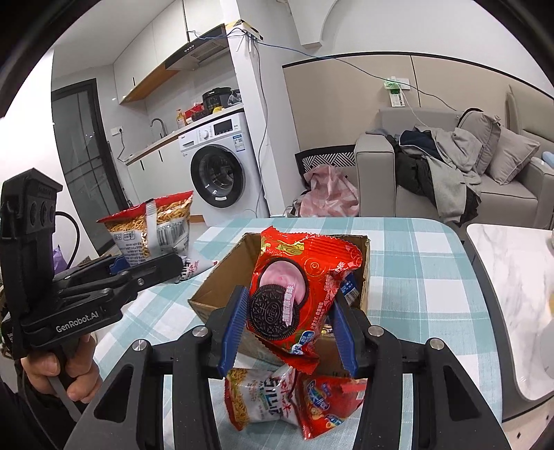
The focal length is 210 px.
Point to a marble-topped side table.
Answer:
(512,277)

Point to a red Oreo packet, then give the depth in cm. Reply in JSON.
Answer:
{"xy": [298, 294], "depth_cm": 10.3}

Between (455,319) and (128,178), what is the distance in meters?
3.099

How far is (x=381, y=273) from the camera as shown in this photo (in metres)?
0.348

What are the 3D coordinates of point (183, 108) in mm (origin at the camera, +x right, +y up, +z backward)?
(-1175, 1493, -1885)

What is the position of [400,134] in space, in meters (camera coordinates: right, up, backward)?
(0.786, 0.716, -1.186)

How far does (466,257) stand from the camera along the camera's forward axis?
309mm

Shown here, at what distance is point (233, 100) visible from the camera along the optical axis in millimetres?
1290

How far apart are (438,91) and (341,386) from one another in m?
1.917

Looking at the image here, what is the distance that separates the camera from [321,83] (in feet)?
4.574

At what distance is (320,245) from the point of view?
114 mm

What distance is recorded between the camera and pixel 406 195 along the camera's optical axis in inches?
36.32

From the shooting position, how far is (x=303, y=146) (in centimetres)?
179.0

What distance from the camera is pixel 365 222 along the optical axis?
0.504 m

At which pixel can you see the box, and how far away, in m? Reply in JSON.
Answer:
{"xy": [222, 277], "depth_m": 0.296}

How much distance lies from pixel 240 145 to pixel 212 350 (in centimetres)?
146.1

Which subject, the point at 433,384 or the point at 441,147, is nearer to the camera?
the point at 433,384

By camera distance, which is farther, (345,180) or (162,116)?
(162,116)

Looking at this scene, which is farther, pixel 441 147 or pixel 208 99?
pixel 208 99

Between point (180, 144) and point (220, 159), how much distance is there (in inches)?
17.26
